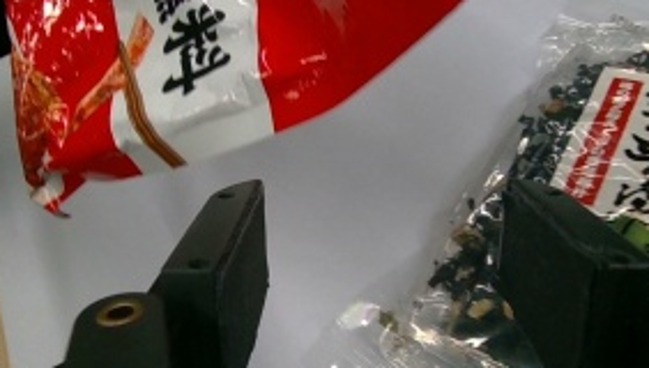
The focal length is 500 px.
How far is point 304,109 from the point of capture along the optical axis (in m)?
0.135

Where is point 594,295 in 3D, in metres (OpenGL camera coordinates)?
(0.038, -0.016, -0.069)

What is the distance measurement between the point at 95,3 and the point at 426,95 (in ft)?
0.604

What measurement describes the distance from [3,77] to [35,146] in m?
0.277

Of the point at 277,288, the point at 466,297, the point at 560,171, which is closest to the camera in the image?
the point at 466,297

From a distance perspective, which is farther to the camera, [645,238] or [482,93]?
[482,93]

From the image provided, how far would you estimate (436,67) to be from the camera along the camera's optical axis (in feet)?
1.000

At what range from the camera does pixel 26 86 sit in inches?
7.00

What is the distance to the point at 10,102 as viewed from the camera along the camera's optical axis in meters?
0.374

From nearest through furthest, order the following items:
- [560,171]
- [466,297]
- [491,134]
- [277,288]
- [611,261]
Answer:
[611,261]
[466,297]
[560,171]
[277,288]
[491,134]

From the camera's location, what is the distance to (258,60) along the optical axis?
0.137 metres

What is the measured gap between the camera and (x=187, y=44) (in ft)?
0.490

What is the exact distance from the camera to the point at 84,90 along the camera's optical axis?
0.548ft

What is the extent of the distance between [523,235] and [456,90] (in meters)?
0.212

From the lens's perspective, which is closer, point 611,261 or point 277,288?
point 611,261

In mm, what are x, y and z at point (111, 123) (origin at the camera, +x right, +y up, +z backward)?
(-66, 19, -158)

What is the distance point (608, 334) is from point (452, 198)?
0.584ft

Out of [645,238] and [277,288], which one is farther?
[277,288]

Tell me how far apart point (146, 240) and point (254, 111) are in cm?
16.0

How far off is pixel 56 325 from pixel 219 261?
22.0 cm

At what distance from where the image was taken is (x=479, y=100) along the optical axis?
0.281 m

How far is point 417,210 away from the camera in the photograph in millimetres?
245

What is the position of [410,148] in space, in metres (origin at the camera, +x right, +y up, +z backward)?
(0.047, 0.019, -0.270)
